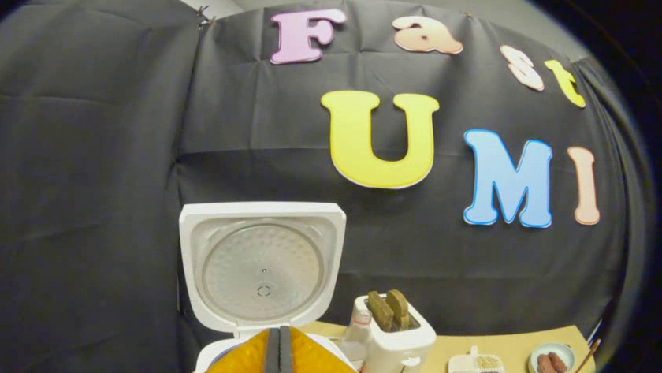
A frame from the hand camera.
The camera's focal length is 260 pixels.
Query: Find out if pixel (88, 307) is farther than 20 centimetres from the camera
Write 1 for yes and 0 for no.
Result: 1
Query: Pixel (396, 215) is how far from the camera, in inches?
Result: 28.5 inches
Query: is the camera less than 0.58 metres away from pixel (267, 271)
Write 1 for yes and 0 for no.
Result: 1
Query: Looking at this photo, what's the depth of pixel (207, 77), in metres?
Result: 0.868 metres
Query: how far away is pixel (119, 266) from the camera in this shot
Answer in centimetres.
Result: 51.9 centimetres
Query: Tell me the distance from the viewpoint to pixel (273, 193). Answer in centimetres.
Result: 77.6 centimetres
